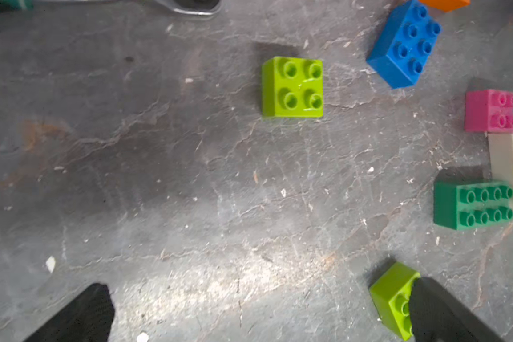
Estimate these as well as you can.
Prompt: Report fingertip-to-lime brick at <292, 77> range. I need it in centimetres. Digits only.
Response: 10.7

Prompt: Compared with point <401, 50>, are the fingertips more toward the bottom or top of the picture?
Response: bottom

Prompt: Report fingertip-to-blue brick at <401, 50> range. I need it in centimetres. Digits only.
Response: 17.8

